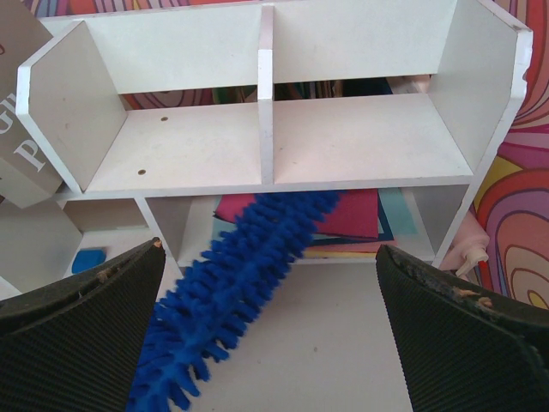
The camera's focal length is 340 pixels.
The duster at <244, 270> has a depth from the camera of 31.1 centimeters.
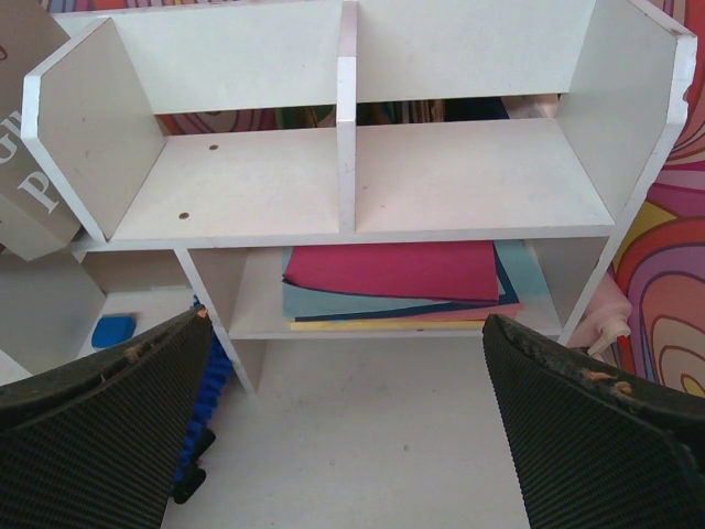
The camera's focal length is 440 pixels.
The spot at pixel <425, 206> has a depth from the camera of 32.5 centimeters.
